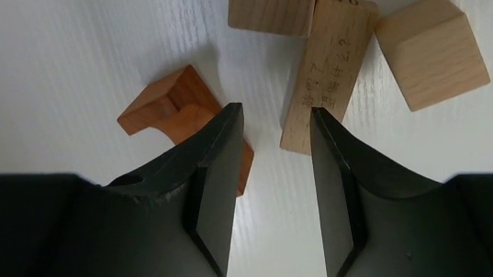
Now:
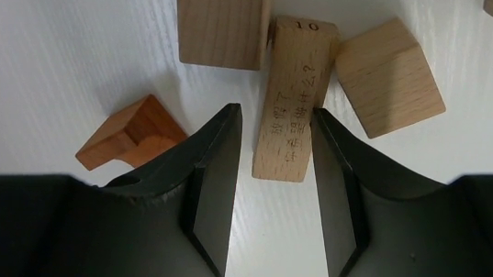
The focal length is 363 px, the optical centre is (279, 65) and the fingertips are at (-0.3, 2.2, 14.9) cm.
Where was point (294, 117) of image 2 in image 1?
[326, 91]
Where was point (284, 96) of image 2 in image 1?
[318, 69]
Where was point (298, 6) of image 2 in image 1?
out of view
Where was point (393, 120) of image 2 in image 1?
[436, 92]
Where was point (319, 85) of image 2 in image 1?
[353, 60]
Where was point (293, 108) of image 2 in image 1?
[326, 82]
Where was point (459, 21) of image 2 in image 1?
out of view
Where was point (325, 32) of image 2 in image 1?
[364, 8]
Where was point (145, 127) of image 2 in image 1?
[185, 95]
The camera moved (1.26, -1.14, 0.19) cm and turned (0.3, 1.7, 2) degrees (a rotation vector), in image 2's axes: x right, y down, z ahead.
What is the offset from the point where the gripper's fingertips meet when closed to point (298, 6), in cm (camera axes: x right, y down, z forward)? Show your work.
In image 1: out of view, so can't triangulate
Estimated depth ≈ 14.7 cm
Right of the camera = (x - centre x) · depth / focal length = (298 - 279) · 14.7 / 363 = 0.8 cm
Down from the camera = (y - centre y) · depth / focal length = (6 - 65) · 14.7 / 363 = -2.4 cm
Offset = (right, down, depth) - fingertips = (0.8, -2.4, 14.7) - (-0.3, 2.2, 14.9) = (1.1, -4.6, -0.2) cm
Between the fingers? no
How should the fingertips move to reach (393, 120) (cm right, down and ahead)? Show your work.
In image 1: (436, 92)
Lens distortion: small
Without the rotation = (436, 92) rotated by (-0.3, -1.7, -2) degrees = (424, 88)
Parallax in y = 88 - 120 = -32 px
Pixels from centre = 88 - 65 = 23 px
Depth = (focal length · move down - pixels from centre · move ahead) / parallax = (363 · (-1.14) - 23 · 0.19) / (-32) = (-413.82 - 4.37) / (-32) = -418.19 / (-32) = 13.1 cm
Right of the camera = (x - centre x) · depth / focal length = (393 - 279) · 13.1 / 363 = 4.1 cm
Down from the camera = (y - centre y) · depth / focal length = (120 - 65) · 13.1 / 363 = 2.0 cm
Offset = (right, down, depth) - fingertips = (4.1, 2.0, 13.1) - (-0.3, 2.2, 14.9) = (4.4, -0.2, -1.8) cm
Between the fingers? maybe
